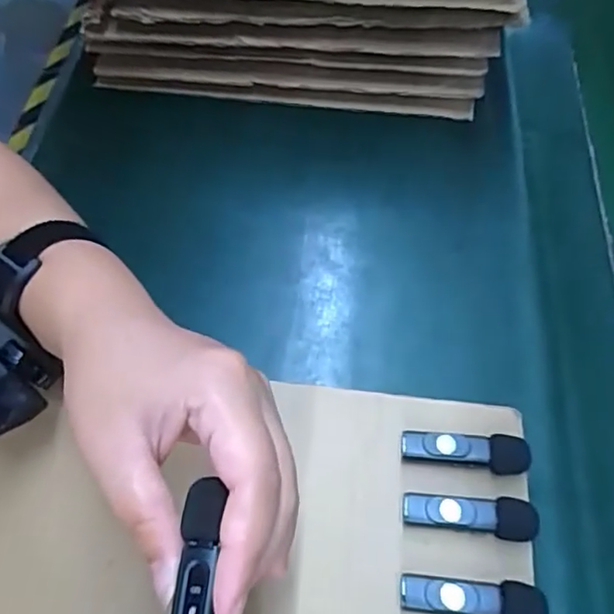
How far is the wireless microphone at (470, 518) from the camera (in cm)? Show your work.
Edges: (402, 504), (539, 524)
Real size across the view ≈ 6.9 cm
Size in pixels = sqrt((539 - 402)^2 + (524 - 504)^2) = 138 px
Focal length ≈ 580 px
Depth = focal length * real size / size in pixels = 580 * 6.9 / 138 = 29.0 cm
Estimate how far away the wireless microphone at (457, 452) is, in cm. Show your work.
Edges: (401, 451), (530, 455)
Real size across the view ≈ 6.8 cm
Size in pixels = sqrt((530 - 401)^2 + (455 - 451)^2) = 129 px
Depth = focal length * real size / size in pixels = 580 * 6.8 / 129 = 30.6 cm
